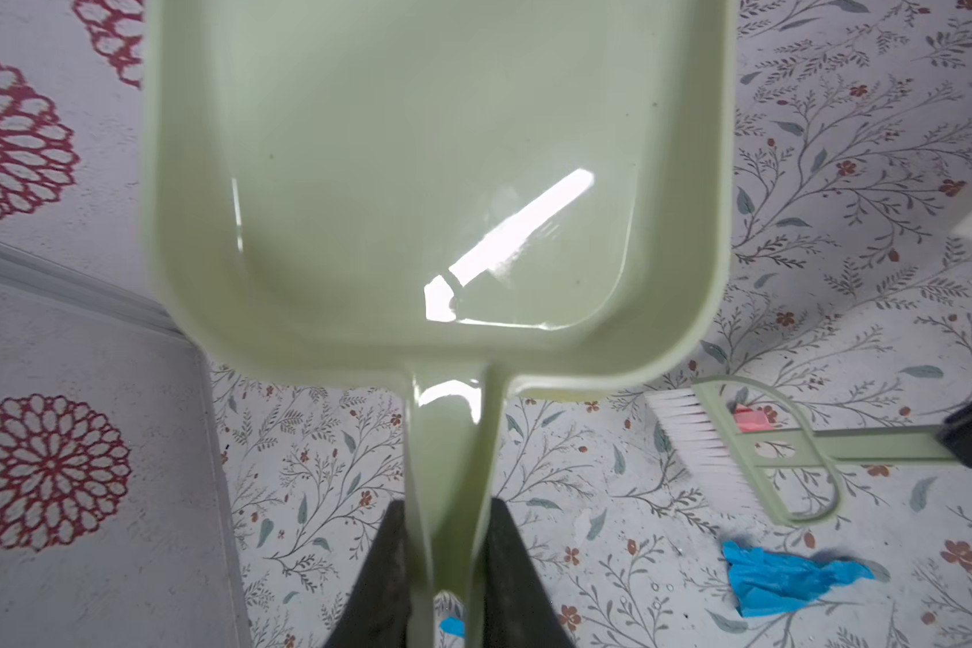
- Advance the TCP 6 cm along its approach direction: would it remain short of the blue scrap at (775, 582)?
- Yes.
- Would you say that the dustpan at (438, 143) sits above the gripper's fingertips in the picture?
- Yes.
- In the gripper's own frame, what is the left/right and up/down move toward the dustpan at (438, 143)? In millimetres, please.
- Left: 1 mm and up: 77 mm.
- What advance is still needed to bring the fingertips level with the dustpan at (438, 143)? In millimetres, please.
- Around 48 mm.
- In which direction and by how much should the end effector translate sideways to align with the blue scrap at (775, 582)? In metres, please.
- Right: 0.265 m.
